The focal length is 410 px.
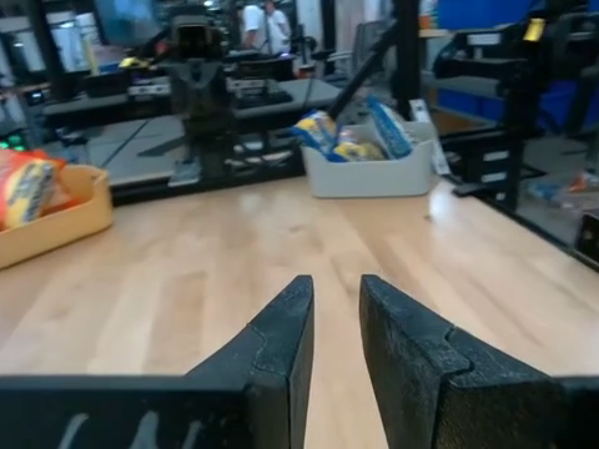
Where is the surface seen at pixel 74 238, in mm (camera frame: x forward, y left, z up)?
(576, 321, -21)

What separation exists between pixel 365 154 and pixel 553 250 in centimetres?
28.3

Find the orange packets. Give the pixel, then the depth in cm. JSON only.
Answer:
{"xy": [9, 187], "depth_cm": 53.1}

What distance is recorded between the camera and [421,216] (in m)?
0.527

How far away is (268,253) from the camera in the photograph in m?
0.482

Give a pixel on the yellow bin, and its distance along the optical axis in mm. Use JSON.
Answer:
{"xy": [33, 235], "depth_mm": 533}

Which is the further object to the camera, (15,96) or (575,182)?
(15,96)

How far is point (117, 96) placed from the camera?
102.4 centimetres

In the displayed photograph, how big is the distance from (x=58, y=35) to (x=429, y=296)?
1089 millimetres

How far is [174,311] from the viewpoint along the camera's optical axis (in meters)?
0.397

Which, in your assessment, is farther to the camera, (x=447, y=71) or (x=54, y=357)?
(x=447, y=71)

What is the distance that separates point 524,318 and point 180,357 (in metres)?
0.286

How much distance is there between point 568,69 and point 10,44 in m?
5.613

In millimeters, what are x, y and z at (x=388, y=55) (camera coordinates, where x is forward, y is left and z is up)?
(702, -155, 294)

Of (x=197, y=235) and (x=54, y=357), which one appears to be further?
(x=197, y=235)

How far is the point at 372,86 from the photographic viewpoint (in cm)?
71.4

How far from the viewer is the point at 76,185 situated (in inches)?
25.03

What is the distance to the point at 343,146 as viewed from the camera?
0.597 meters

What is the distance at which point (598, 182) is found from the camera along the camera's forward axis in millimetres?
2351
